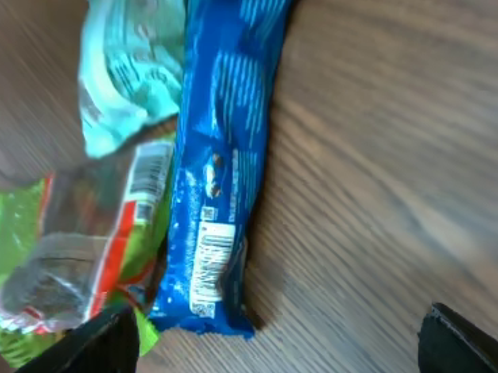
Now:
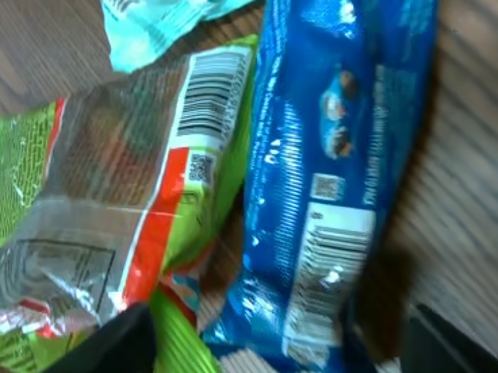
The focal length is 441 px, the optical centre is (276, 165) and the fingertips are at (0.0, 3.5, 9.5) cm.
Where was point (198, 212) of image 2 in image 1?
[142, 238]
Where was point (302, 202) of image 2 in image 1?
[197, 223]
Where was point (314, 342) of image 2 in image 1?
[207, 300]
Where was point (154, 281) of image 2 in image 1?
[116, 279]
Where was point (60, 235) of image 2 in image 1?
[59, 254]
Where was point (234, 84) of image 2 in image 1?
[164, 163]
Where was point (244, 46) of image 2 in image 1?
[169, 140]
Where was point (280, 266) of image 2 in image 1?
[187, 260]
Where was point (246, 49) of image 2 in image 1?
[171, 142]
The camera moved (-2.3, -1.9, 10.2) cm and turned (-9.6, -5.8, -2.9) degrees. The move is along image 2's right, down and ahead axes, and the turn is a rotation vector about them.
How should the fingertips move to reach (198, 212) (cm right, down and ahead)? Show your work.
Same point in image 1: (142, 238)
Lens distortion: small
Corrected for the turn = (142, 238) rotated by (9.6, 5.8, 2.9) degrees = (189, 157)
Disparity in y = 157 - 212 = -55 px
Pixels from centre = 157 - 165 = -8 px
Depth = (focal length × move down - pixels from centre × move ahead) / disparity = (441 × (-1.9) - (-8) × 10.2) / (-55) = (-837.9 - (-81.6)) / (-55) = -756.3 / (-55) = 13.8 cm
Right of the camera = (x - centre x) × depth / focal length = (198 - 276) × 13.8 / 441 = -2.4 cm
Down from the camera = (y - centre y) × depth / focal length = (212 - 165) × 13.8 / 441 = 1.5 cm
From the fingertips = (right, down, depth) - fingertips = (-2.4, 1.5, 13.8) - (0.0, 3.5, 9.5) = (-2.4, -2.0, 4.3) cm
Between the fingers? no
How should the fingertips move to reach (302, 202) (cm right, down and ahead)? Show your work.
Same point in image 1: (197, 223)
Lens distortion: small
Corrected for the turn = (197, 223) rotated by (9.6, 5.8, 2.9) degrees = (242, 146)
Disparity in x = 242 - 302 = -60 px
Pixels from centre = 242 - 276 = -34 px
Depth = (focal length × move right - pixels from centre × move ahead) / disparity = (441 × (-2.3) - (-34) × 10.2) / (-60) = (-1014.3 - (-346.8)) / (-60) = -667.5 / (-60) = 11.1 cm
Right of the camera = (x - centre x) × depth / focal length = (302 - 276) × 11.1 / 441 = 0.7 cm
Down from the camera = (y - centre y) × depth / focal length = (202 - 165) × 11.1 / 441 = 0.9 cm
From the fingertips = (right, down, depth) - fingertips = (0.7, 0.9, 11.1) - (0.0, 3.5, 9.5) = (0.7, -2.6, 1.6) cm
Between the fingers? no
